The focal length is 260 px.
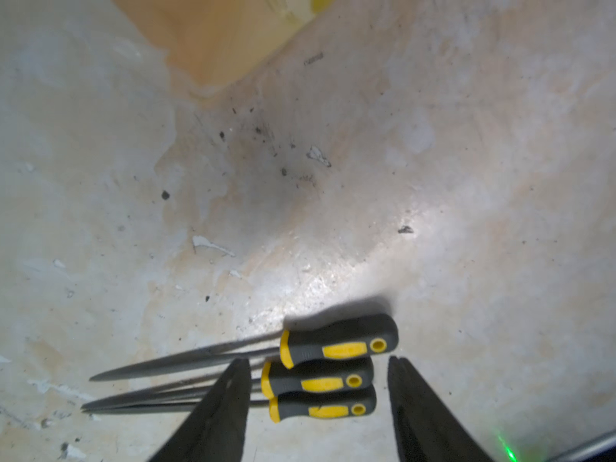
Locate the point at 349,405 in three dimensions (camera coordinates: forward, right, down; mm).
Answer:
(142, 22, 89)

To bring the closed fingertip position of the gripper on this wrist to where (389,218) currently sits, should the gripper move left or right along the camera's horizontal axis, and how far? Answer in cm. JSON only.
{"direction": "right", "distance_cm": 3.4}

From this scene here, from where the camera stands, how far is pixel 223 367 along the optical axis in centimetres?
15.4

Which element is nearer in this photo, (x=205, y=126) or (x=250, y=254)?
(x=205, y=126)

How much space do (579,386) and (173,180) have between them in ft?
0.878

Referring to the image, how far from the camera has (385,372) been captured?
15.9cm

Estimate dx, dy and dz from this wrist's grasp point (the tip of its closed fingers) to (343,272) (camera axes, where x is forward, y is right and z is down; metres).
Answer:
(0.040, 0.014, -0.030)

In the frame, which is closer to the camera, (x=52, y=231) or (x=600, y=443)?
(x=52, y=231)

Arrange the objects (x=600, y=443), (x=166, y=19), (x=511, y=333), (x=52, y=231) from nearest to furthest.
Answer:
(x=166, y=19)
(x=52, y=231)
(x=511, y=333)
(x=600, y=443)

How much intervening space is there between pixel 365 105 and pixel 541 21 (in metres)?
0.073

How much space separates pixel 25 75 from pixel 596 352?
320mm

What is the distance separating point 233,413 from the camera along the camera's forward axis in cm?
8.0

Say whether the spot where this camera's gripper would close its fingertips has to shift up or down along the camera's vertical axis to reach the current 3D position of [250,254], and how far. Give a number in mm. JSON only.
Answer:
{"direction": "up", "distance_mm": 39}

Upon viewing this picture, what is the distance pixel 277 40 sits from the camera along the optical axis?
98 millimetres

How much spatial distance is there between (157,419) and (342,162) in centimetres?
18.7

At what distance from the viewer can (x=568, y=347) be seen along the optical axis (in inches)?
6.18

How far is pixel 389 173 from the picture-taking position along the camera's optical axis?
11.8 centimetres

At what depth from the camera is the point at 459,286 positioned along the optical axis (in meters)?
0.140

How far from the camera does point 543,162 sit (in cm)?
11.9

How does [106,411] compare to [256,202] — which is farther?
[106,411]

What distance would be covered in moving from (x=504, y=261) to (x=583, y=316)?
6.5 cm

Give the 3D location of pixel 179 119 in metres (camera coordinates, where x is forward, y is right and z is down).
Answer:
(0.107, -0.054, -0.044)

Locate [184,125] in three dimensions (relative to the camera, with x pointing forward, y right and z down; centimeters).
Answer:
(10.8, -5.2, -4.2)

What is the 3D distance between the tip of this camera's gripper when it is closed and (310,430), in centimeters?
10.8

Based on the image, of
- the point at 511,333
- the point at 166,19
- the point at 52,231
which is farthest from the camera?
the point at 511,333

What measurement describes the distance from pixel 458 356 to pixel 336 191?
122 mm

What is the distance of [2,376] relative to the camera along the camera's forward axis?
152 millimetres
